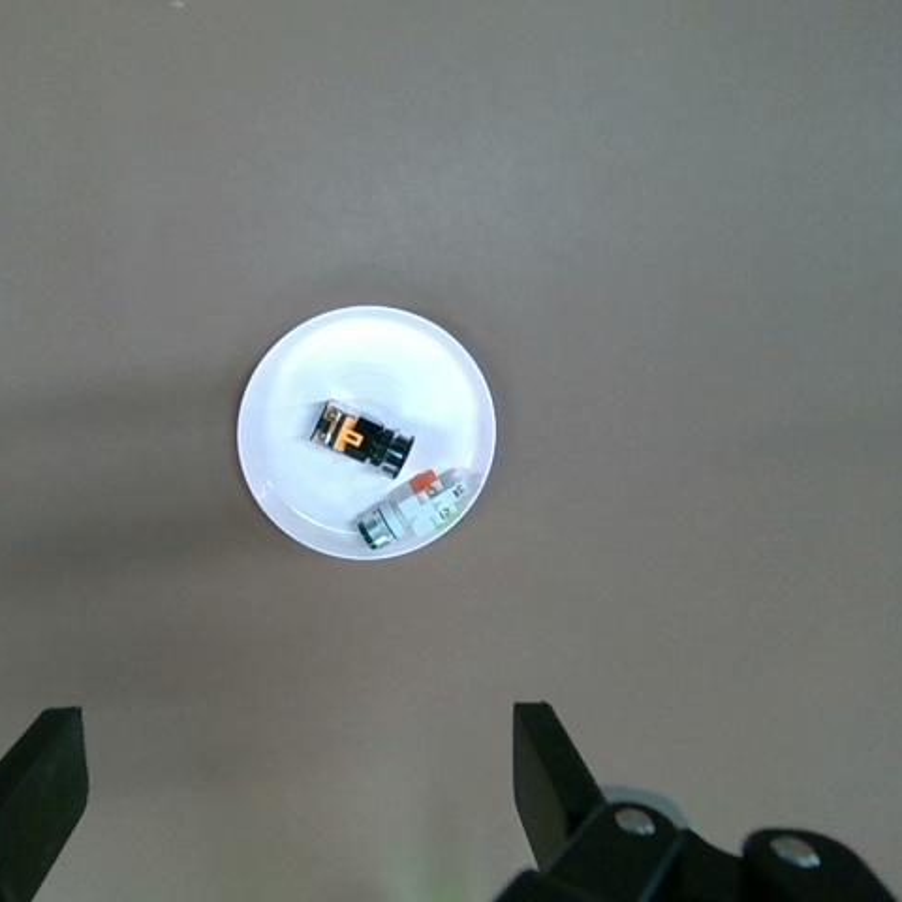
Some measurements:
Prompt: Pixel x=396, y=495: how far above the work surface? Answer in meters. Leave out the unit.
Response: 0.018

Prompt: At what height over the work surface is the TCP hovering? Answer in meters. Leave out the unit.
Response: 0.379

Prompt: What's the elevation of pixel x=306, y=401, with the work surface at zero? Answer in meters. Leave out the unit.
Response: 0.000

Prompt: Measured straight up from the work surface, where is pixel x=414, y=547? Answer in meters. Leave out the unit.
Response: 0.021

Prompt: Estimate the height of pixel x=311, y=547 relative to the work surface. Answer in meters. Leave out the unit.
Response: 0.017

